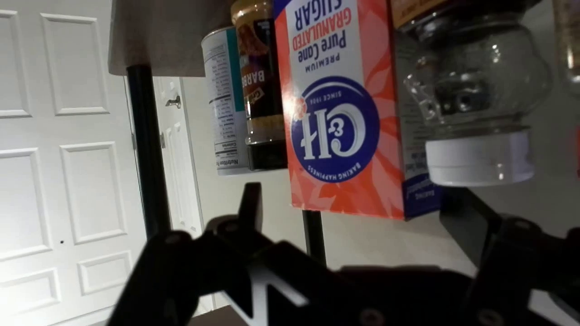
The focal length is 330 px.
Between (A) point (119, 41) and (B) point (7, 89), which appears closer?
(A) point (119, 41)

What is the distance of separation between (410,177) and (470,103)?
1.87 inches

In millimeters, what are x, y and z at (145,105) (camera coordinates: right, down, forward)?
(-179, -71, 406)

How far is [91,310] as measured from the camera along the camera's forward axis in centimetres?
202.8

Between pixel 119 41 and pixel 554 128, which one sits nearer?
pixel 119 41

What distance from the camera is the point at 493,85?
0.405 ft

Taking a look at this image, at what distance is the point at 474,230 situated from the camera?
0.134 meters

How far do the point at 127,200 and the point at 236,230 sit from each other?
2309 mm

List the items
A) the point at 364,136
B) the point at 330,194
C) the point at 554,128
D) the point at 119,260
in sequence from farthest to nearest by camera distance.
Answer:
the point at 119,260, the point at 554,128, the point at 330,194, the point at 364,136

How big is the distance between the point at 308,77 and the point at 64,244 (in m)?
2.299

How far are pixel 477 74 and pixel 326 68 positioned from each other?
0.283ft

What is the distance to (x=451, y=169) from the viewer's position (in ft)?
0.433

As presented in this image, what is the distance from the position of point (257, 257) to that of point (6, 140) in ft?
7.761

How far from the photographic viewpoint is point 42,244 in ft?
6.305

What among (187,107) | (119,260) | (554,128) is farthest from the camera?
(119,260)

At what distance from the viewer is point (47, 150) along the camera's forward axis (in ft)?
6.379

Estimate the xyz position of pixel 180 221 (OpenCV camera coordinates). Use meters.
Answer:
(-0.695, 0.357, 2.063)

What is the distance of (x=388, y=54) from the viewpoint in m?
0.159

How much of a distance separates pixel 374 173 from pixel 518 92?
0.071 metres

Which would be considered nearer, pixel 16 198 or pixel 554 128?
pixel 554 128

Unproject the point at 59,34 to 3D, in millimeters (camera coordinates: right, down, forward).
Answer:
(-1387, -772, 1981)

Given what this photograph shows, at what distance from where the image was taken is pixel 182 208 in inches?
77.19

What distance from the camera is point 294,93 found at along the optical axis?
217 millimetres
